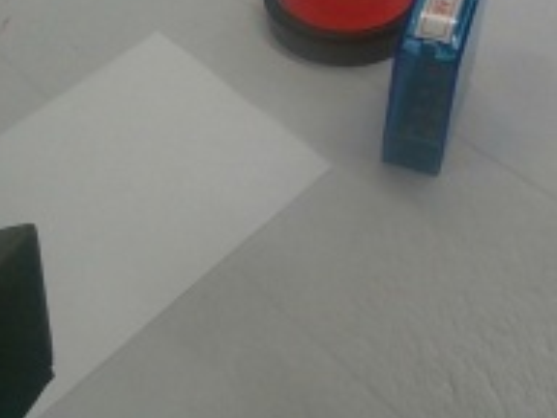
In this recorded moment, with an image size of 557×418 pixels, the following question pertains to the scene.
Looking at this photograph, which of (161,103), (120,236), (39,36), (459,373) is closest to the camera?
(459,373)

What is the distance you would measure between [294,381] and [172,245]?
0.207 ft

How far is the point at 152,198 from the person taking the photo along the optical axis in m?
0.226

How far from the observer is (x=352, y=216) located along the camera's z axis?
21.4 cm

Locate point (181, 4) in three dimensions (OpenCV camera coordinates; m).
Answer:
(-0.043, -0.091, 0.282)

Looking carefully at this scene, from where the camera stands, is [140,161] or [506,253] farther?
[140,161]

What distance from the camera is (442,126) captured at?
0.653 ft

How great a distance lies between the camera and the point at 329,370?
0.610 feet

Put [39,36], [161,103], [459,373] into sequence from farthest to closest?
[39,36]
[161,103]
[459,373]

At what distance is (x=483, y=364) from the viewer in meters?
0.182

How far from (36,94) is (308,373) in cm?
16.1

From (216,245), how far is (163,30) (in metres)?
0.111

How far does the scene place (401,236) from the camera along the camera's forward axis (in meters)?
0.208

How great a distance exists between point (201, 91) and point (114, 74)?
0.039 meters

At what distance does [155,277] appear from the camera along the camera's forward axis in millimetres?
208

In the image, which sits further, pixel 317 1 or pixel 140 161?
pixel 317 1

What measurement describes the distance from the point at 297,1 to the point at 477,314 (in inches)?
5.73

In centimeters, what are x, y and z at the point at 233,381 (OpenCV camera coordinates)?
(-1.3, 5.1, 18.7)

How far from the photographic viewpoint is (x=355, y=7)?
0.253 metres

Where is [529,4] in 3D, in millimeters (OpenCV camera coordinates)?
(107, -87, 263)

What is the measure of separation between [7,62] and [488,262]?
0.212 metres

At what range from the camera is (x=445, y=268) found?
20.0 cm

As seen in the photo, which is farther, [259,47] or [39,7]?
[39,7]
